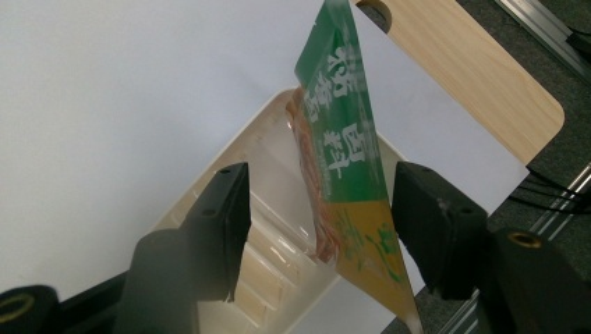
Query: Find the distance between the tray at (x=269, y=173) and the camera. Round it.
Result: ~32 cm.
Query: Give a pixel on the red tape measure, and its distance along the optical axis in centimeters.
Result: Not visible.
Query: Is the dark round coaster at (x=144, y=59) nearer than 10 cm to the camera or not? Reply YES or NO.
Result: Not visible.
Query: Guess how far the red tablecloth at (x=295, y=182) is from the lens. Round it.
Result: Not in the image.
